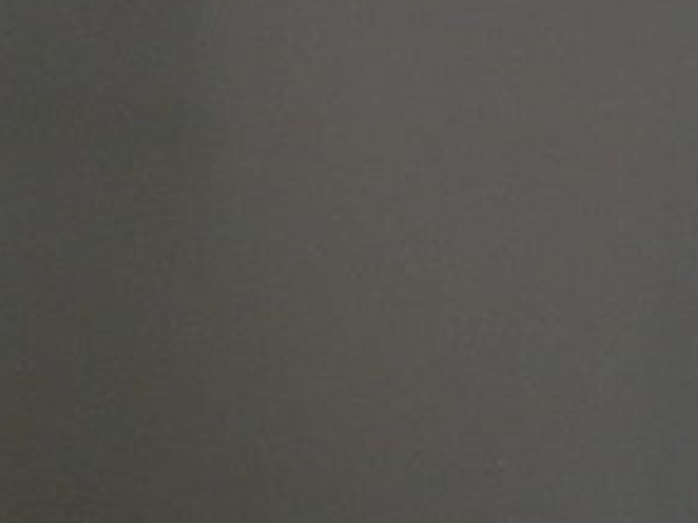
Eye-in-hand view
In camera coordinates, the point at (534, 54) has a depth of 35.3cm.
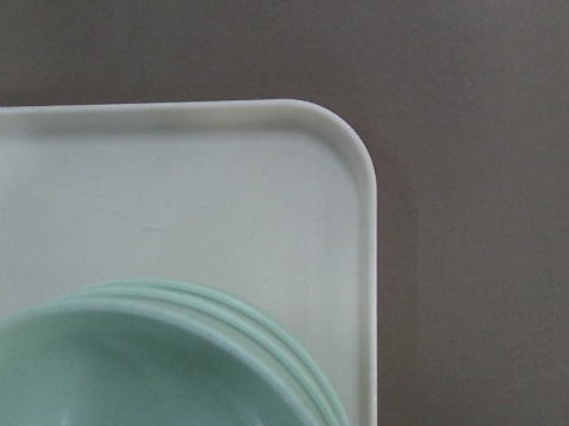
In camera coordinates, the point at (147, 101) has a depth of 23.1cm.
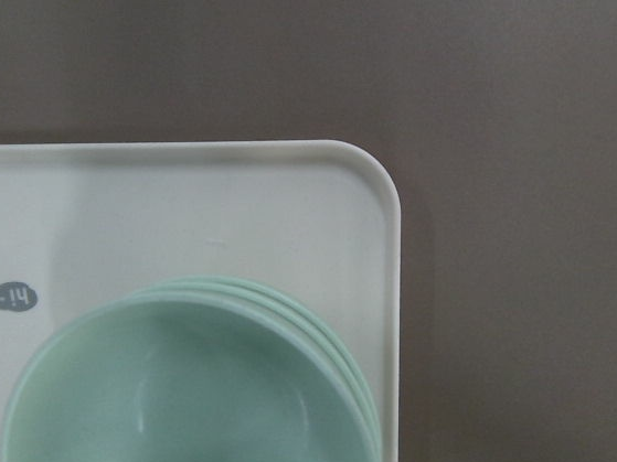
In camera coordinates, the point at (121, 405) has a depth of 21.8cm.
